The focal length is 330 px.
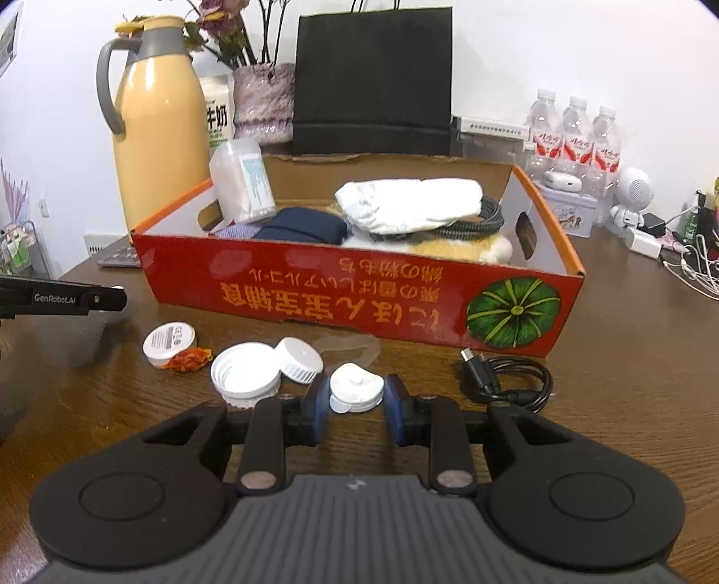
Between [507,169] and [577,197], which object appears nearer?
[507,169]

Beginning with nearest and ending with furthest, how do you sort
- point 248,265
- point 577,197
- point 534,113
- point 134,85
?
point 248,265
point 134,85
point 577,197
point 534,113

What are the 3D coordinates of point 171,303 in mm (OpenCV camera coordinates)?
(-163, 2, 261)

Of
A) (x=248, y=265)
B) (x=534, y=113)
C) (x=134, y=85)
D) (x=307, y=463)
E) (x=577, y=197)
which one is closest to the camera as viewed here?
(x=307, y=463)

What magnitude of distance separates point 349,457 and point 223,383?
0.259ft

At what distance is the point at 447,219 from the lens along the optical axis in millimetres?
215

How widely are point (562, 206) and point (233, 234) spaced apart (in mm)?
446

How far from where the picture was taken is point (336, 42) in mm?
408

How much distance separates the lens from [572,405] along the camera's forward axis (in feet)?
0.558

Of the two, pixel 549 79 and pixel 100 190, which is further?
pixel 100 190

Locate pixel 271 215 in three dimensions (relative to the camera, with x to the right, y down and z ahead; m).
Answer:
(-0.082, -0.080, 0.301)

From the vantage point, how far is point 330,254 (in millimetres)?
191

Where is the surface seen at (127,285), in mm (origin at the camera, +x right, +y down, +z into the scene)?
(-244, -17, 294)

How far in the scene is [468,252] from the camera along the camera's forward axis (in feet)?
0.669

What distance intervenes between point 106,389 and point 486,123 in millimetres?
493

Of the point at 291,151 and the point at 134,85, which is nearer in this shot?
the point at 134,85

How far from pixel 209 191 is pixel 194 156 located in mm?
100

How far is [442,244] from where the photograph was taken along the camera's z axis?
21.6 centimetres

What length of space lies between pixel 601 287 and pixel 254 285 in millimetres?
347

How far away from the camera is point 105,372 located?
0.187 m

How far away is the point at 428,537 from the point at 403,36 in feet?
1.783

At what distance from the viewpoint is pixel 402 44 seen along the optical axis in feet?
1.259

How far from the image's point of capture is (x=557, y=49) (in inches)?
15.16
